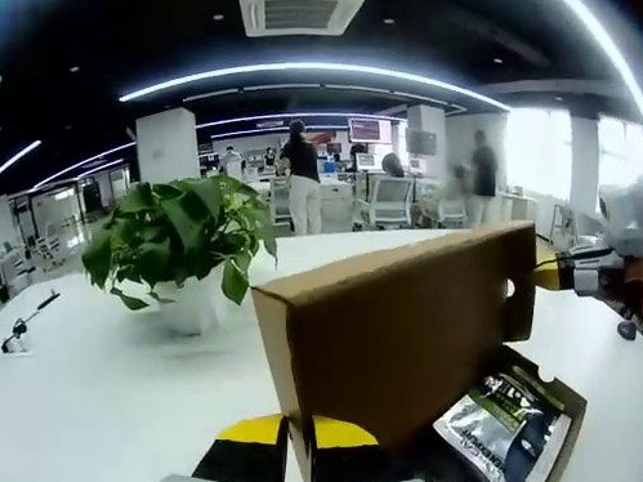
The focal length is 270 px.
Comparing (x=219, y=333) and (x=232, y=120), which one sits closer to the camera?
(x=219, y=333)

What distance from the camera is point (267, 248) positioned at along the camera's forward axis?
0.517 m

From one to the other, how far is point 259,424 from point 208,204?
1.080 feet

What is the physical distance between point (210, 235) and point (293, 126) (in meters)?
2.504

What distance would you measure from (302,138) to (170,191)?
242.7cm

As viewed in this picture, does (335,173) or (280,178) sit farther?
(335,173)

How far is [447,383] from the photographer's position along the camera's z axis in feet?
0.615

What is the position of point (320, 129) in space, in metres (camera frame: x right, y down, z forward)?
(0.011, -2.478, 5.653)

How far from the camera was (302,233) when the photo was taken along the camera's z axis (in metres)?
2.834

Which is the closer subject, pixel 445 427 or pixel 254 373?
pixel 445 427

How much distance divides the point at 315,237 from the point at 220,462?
96.0 centimetres

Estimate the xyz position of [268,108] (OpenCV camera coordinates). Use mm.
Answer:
(-1066, -2928, 5358)

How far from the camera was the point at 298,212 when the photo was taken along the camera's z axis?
9.073ft

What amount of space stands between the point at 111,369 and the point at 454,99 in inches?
228.25

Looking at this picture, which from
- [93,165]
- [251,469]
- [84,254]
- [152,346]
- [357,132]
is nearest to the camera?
[251,469]

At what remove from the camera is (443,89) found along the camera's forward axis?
13.057ft

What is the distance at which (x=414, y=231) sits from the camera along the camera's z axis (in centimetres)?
108.7

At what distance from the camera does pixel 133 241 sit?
33.2cm

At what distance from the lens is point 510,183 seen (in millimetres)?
3890

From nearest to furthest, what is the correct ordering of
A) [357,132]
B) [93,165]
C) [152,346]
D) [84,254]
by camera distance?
[84,254] → [152,346] → [357,132] → [93,165]

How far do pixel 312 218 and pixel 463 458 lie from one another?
2713 mm

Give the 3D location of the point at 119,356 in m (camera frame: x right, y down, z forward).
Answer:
(-0.383, 0.202, 0.373)

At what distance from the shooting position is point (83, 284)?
0.706m
